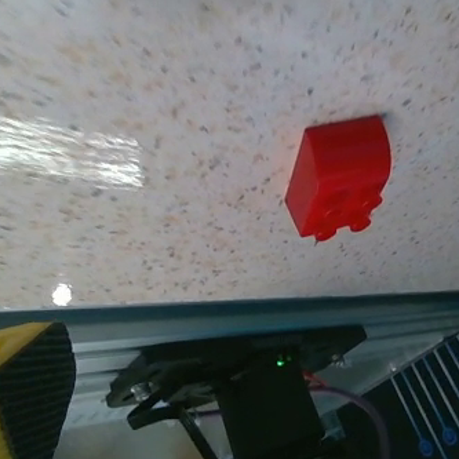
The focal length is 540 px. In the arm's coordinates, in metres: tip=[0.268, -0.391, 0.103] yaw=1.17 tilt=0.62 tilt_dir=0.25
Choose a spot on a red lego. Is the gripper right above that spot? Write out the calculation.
Red lego: at (342, 161)
Where the gripper would land: (154, 36)
Gap right in the image ≈ 0.053 m
Gap up in the image ≈ -0.067 m
Image right, in the arm's axes = (cos(yaw), sin(yaw)) = (cos(1.17), sin(1.17)) = (0.390, 0.921)
Image up, in the arm's axes = (-sin(yaw), cos(yaw)) = (-0.921, 0.390)
Move = gap right * image right + gap up * image up = 0.053 * (0.390, 0.921) + (-0.067) * (-0.921, 0.390) = (0.082, 0.023) m
Target = tip + move = (0.268, -0.391) + (0.082, 0.023) = (0.350, -0.368) m
Distance to move = sqrt(0.082^2 + 0.023^2) = 0.085 m
Lined up (within 0.02 m)? 0.085 >= 0.02, so no
